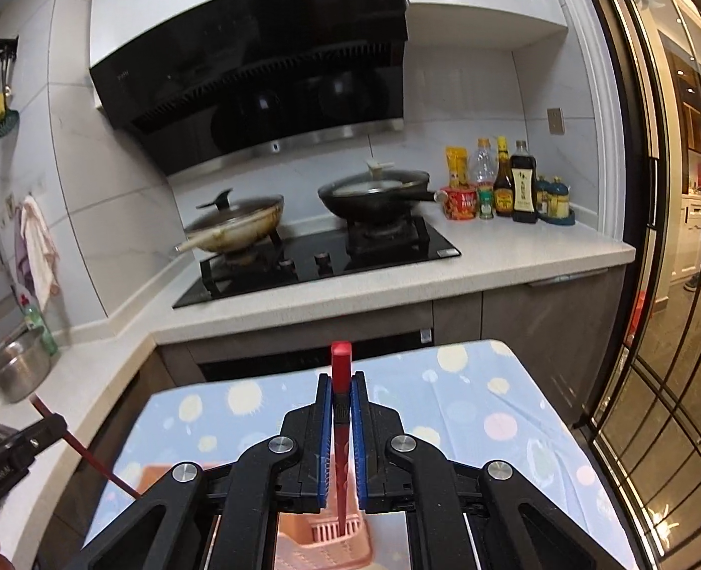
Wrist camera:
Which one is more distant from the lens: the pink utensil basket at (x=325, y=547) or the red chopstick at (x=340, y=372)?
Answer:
the pink utensil basket
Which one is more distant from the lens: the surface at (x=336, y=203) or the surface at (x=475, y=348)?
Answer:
the surface at (x=336, y=203)
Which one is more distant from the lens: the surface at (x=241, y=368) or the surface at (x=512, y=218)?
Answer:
the surface at (x=512, y=218)
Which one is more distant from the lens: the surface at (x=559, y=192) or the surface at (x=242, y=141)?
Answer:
the surface at (x=242, y=141)
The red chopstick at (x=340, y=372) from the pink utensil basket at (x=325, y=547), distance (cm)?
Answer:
around 17.7cm
